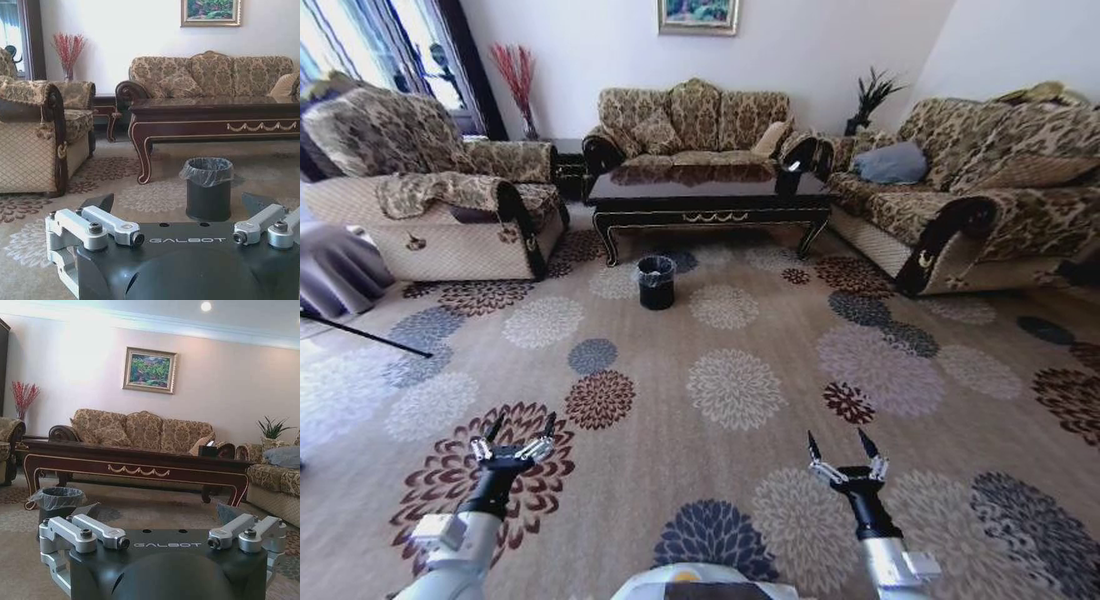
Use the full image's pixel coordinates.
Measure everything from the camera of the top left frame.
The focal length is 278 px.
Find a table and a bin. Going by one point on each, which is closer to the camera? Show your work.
Table: pixel (258, 126), depth ≈ 177.0 cm
Bin: pixel (209, 189), depth ≈ 123.0 cm
Compare the depths: 123.0 < 177.0
Closer to the camera: bin
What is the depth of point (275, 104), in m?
1.717
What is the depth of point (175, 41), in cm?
363.8
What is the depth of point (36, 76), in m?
3.303
